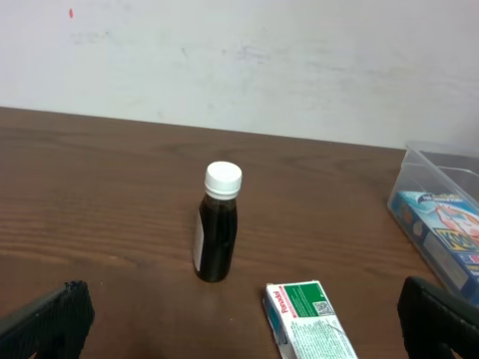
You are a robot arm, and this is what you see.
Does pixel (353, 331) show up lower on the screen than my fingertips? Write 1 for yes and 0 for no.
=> 1
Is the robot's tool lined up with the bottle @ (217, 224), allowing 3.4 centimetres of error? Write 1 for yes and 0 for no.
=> 0
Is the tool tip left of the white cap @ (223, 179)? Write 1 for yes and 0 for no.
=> 0
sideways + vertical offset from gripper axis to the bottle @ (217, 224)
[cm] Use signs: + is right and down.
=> [-1.6, 8.3]
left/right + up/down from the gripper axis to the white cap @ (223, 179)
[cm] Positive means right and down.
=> [-1.0, 4.1]
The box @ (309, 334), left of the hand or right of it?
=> right
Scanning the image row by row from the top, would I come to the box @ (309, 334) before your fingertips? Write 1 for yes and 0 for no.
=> 0
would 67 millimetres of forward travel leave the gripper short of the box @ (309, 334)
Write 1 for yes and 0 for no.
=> 1
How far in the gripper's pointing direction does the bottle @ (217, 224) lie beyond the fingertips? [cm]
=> 16.0
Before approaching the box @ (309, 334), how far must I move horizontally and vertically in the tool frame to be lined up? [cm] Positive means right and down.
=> [5.5, 13.7]
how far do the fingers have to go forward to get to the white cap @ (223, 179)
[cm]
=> 16.1
